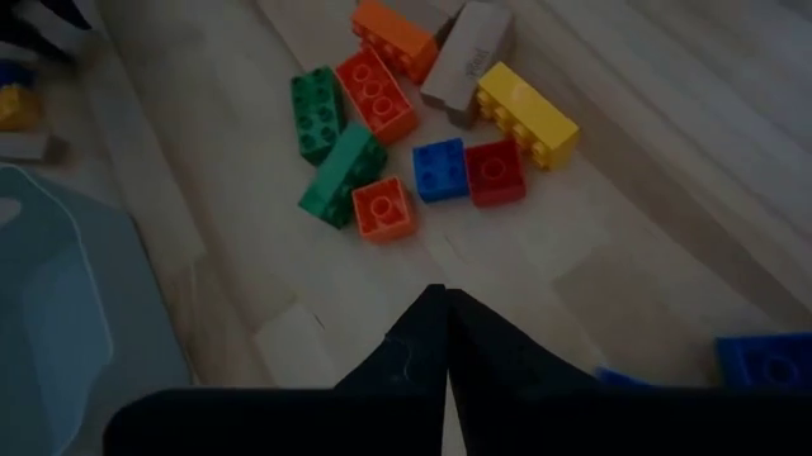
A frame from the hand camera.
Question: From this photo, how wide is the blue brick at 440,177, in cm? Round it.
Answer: 3

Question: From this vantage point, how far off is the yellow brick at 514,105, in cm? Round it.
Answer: 24

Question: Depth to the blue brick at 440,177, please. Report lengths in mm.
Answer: 253

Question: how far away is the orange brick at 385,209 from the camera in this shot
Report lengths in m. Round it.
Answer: 0.26

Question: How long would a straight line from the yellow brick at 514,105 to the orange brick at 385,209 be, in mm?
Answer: 100

